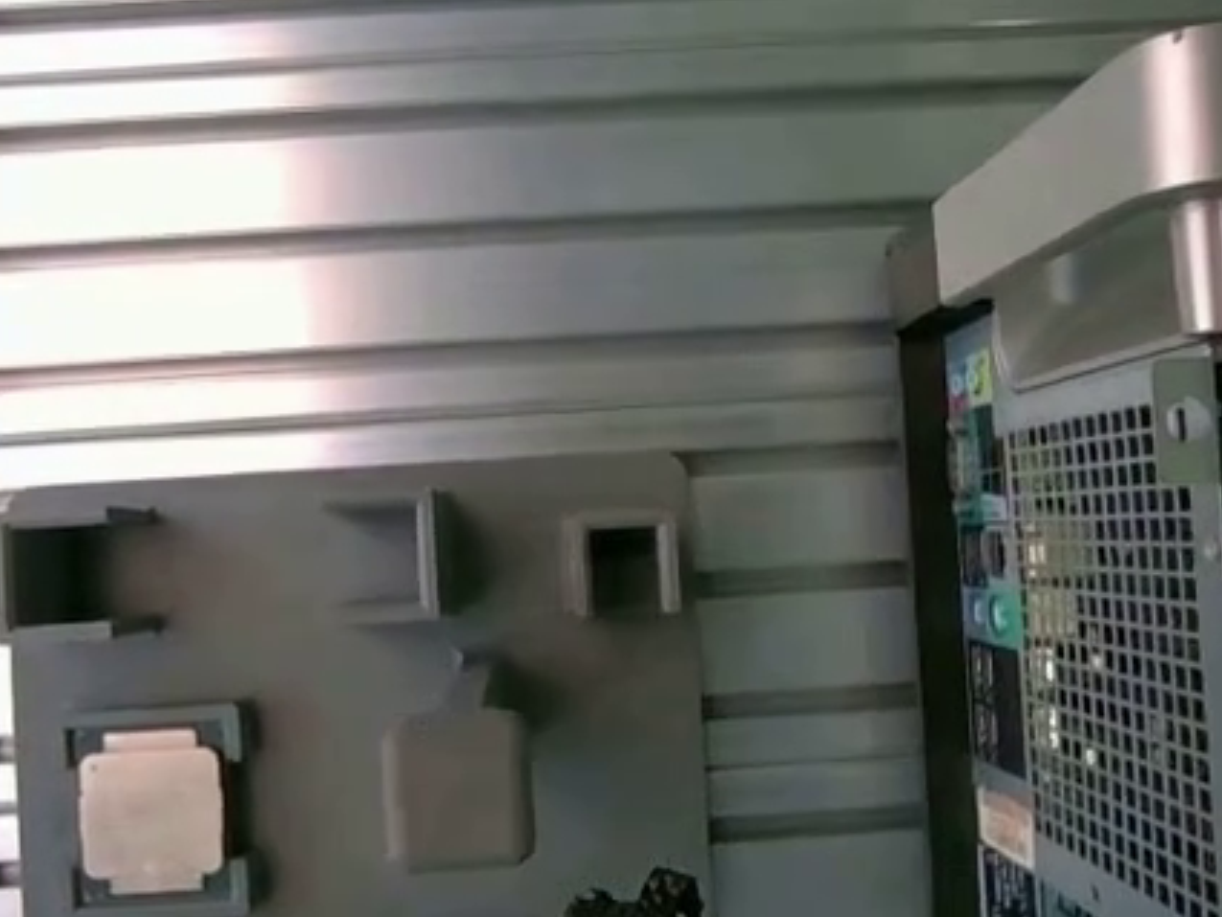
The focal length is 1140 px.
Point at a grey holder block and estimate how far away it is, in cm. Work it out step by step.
Pixel: (622, 559)
Edges: (564, 566), (680, 566)
Span in the image = 680 - 564 = 116 px
Actual span ≈ 3.3 cm
Distance = focal length × actual span / span in the image = 1140 × 3.3 / 116 = 32.4 cm
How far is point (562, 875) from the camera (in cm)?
36.1
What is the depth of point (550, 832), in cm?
36.2
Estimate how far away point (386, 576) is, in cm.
36.2
